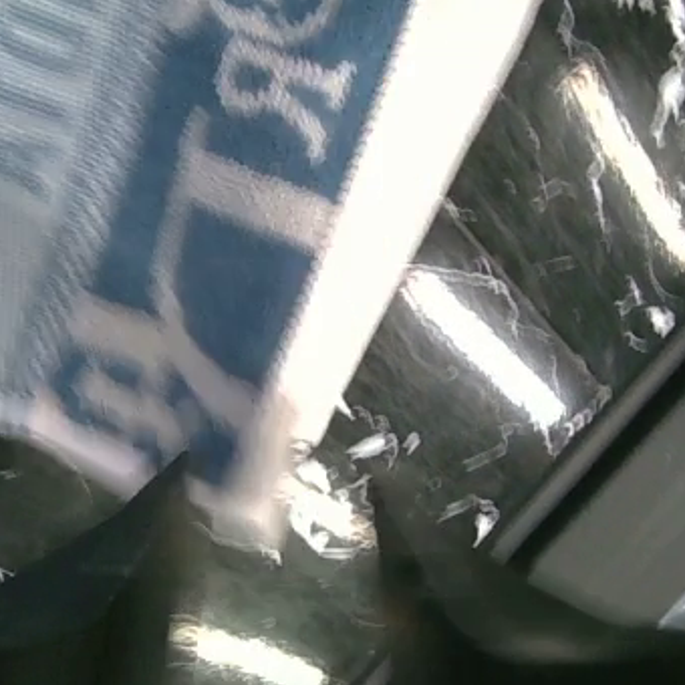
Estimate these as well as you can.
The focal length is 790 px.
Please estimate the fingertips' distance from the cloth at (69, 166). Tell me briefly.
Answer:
Something like 7.8 centimetres.
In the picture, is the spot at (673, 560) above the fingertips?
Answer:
No.
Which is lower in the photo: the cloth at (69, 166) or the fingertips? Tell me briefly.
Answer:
The fingertips are lower in the photo.
